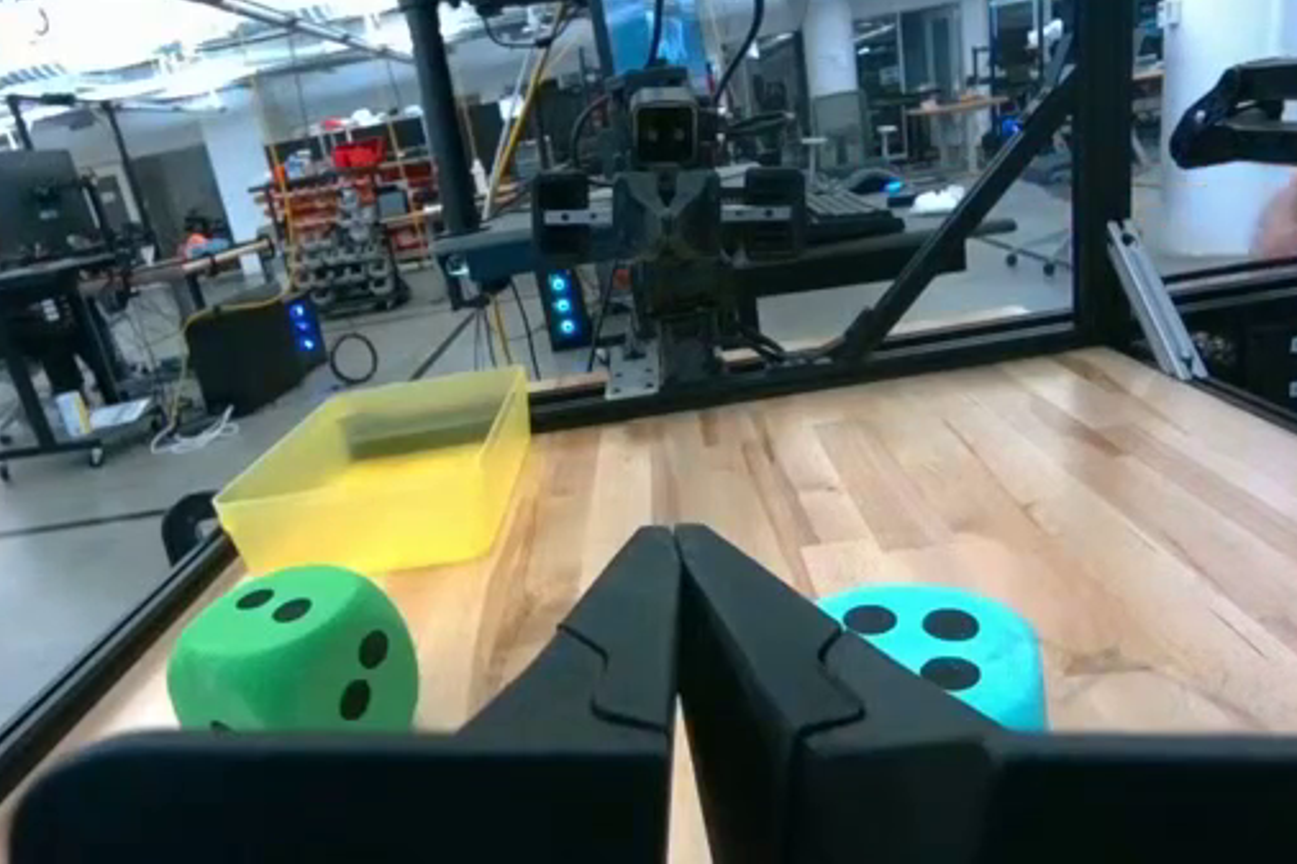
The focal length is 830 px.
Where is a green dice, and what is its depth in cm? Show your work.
Pixel: (293, 660)
Edges: (175, 648), (411, 648)
Apparent span = 411 - 175 = 236 px
Physical span ≈ 9.7 cm
Distance from the camera = focal length * physical span / apparent span = 830 * 9.7 / 236 = 34.1 cm
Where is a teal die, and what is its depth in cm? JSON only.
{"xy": [947, 631], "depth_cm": 26.2}
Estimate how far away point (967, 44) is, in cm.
441.4
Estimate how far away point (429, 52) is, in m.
1.16
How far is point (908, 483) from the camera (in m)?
0.54
